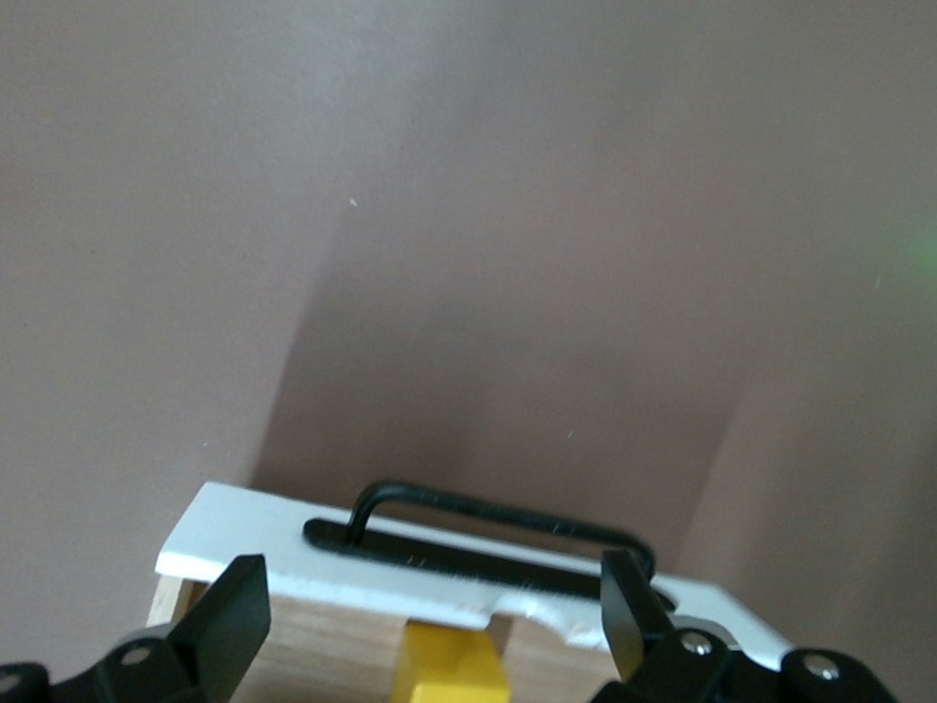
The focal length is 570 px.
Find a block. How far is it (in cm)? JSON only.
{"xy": [451, 667], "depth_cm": 28.0}
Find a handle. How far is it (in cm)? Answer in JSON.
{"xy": [483, 513], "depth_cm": 28.2}
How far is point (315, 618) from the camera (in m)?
0.30
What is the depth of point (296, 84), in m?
0.37
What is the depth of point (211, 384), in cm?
38.8
